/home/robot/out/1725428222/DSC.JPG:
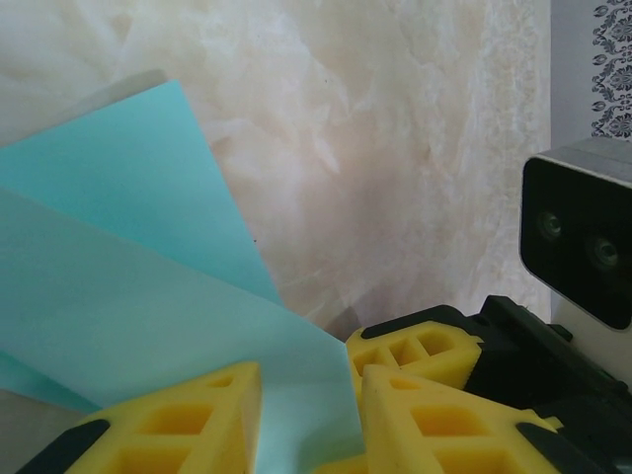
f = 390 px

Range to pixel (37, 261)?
about 6.6 centimetres
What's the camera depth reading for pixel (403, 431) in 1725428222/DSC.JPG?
about 6.2 centimetres
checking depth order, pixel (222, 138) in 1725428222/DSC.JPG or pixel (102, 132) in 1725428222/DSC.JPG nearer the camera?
pixel (102, 132) in 1725428222/DSC.JPG
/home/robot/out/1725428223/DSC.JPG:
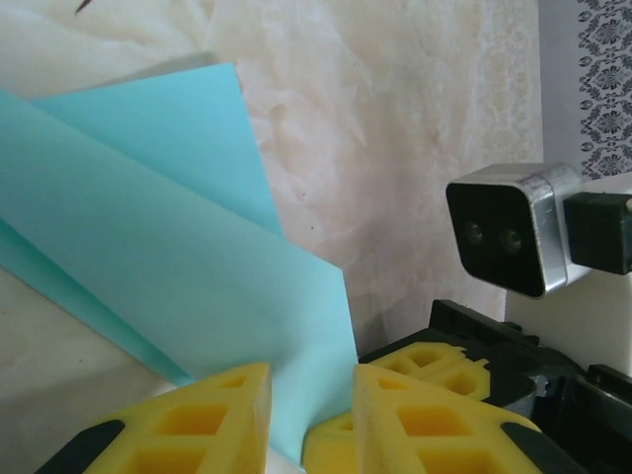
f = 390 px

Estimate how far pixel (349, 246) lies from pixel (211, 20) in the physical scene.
about 9.2 centimetres
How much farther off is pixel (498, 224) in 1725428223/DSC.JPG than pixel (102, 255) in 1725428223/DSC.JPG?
about 4.6 centimetres
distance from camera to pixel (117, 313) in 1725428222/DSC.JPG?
about 7.2 centimetres
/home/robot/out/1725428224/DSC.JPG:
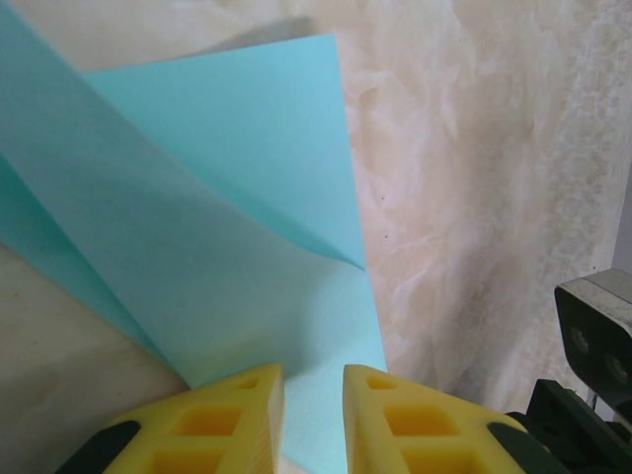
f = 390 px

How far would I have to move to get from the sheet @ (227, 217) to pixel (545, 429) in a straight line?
about 14.9 centimetres
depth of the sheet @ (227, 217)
about 7.8 centimetres
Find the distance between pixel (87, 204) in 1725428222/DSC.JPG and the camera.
about 8.0 centimetres
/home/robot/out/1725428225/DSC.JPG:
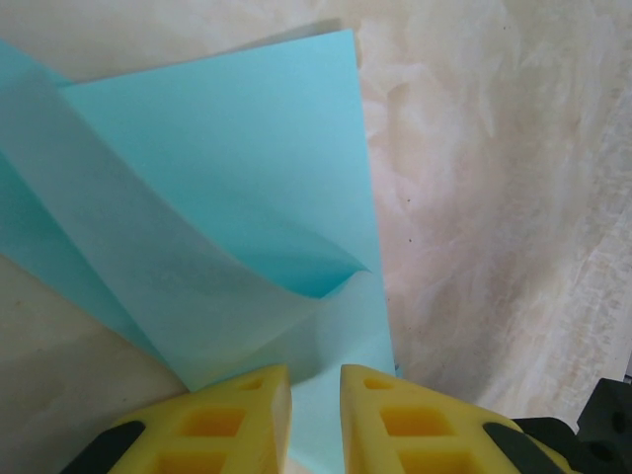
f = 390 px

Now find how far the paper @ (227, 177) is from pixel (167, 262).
about 1.8 centimetres
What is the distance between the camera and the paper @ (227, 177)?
about 7.1 centimetres
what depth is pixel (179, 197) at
about 6.5 centimetres
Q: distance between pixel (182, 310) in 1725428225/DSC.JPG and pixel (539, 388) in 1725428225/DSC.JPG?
about 25.9 centimetres
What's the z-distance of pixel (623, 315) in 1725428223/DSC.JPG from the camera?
about 11.6 centimetres
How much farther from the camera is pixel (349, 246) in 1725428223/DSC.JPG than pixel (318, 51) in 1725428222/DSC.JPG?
2.2 centimetres
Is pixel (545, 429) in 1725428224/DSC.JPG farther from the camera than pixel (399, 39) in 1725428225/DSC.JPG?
yes
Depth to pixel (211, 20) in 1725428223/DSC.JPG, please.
about 10.6 centimetres
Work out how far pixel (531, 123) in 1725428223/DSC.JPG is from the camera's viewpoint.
about 45.4 centimetres
